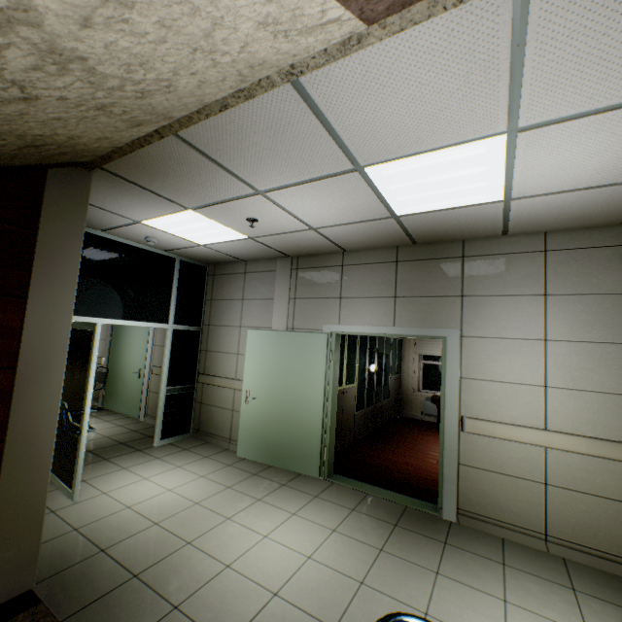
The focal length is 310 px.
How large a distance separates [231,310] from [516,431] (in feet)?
14.9

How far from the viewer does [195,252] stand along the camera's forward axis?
5246 mm

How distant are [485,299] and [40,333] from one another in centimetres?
428

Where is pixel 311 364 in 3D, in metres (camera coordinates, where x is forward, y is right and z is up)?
(4.60, 0.01, -0.80)

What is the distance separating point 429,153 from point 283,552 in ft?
11.6

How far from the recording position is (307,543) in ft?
9.78

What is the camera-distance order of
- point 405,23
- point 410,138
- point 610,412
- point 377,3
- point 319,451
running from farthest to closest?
point 319,451, point 610,412, point 410,138, point 405,23, point 377,3

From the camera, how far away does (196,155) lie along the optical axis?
2387 millimetres

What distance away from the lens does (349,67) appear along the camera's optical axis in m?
1.54

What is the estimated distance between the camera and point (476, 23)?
1.30 metres

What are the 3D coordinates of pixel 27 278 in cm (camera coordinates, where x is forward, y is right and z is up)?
(226, -206, 24)

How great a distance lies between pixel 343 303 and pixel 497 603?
11.0 feet

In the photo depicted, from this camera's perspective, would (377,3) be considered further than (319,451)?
No

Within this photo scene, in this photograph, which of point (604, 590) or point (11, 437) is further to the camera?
point (604, 590)

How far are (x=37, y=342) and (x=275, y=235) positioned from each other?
2701 mm

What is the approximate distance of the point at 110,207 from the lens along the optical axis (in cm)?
354

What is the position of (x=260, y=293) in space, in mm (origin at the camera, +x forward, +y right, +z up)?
(5402, -869, 312)

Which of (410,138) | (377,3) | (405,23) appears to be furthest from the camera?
(410,138)

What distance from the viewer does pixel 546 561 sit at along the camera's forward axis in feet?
9.71

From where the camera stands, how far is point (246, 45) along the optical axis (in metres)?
1.16

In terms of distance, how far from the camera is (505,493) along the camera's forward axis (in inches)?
131

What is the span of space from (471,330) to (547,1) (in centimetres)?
304

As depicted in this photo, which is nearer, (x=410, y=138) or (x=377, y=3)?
(x=377, y=3)
